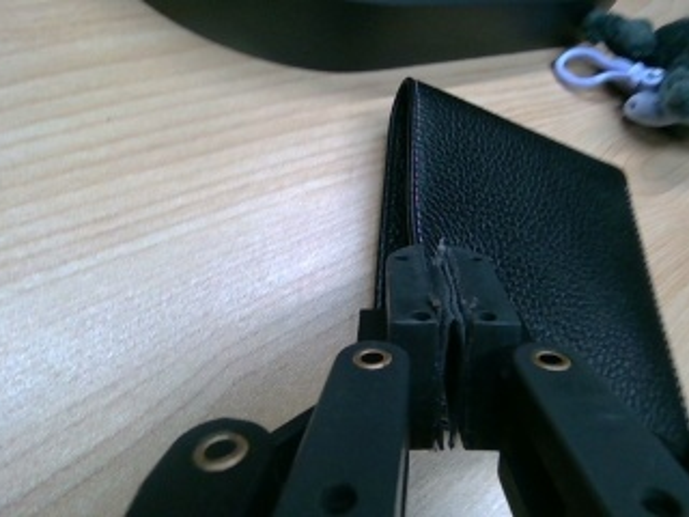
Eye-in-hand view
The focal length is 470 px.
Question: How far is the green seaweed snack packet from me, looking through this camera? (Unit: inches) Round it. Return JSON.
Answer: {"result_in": null}

Question: Locate the wallet with one point. Return JSON.
Answer: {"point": [535, 246]}

Question: From the camera's point of view, is the spot at (291, 373) or the pale lilac clip farther away? Return JSON.
Answer: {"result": "pale lilac clip"}

